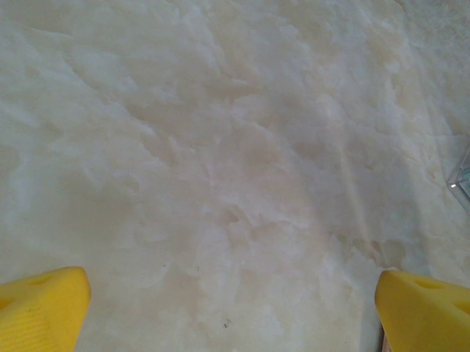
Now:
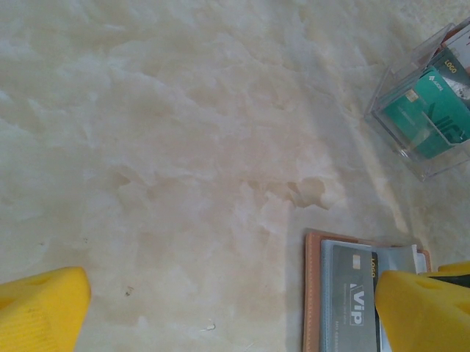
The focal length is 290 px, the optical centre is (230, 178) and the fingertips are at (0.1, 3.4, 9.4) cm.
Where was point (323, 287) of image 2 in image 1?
out of view
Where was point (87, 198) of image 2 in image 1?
[203, 230]
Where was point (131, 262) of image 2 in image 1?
[231, 296]
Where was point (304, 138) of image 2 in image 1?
[389, 199]
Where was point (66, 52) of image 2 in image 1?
[201, 99]
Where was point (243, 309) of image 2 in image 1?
out of view
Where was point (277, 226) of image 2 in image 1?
[360, 283]
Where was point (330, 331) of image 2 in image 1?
out of view
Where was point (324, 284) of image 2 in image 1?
out of view
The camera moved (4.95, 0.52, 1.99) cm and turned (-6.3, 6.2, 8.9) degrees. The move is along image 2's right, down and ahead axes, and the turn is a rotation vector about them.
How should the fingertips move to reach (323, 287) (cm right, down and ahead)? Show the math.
Match in image 1: out of view, so can't triangulate
Depth ~ 21.5 cm
Right of the camera ~ 7.0 cm
Down from the camera ~ 8.2 cm
From the fingertips = (right, down, depth) - fingertips = (7.0, 8.2, 21.5) - (0.1, 3.4, 9.4) = (6.9, 4.8, 12.1) cm
Would the fingertips close on that exact spot? no
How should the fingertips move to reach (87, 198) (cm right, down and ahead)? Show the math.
Match in image 1: (203, 230)
Lens distortion: small
Corrected for the turn = (203, 230) rotated by (6.3, -6.2, -8.9) degrees = (178, 204)
Shift in x = 178 - 87 = 91 px
Pixels from centre = 178 - 230 = -52 px
Depth = (focal length * move right - pixels from centre * move ahead) / shift = (290 * 4.95 - (-52) * 1.99) / 91 = (1435.5 - (-103.48)) / 91 = 1538.98 / 91 = 16.9 cm
Right of the camera = (x - centre x) * depth / focal length = (87 - 230) * 16.9 / 290 = -8.3 cm
Down from the camera = (y - centre y) * depth / focal length = (198 - 178) * 16.9 / 290 = 1.2 cm
From the fingertips = (right, down, depth) - fingertips = (-8.3, 1.2, 16.9) - (0.1, 3.4, 9.4) = (-8.4, -2.2, 7.5) cm
Would the fingertips close on that exact spot? no
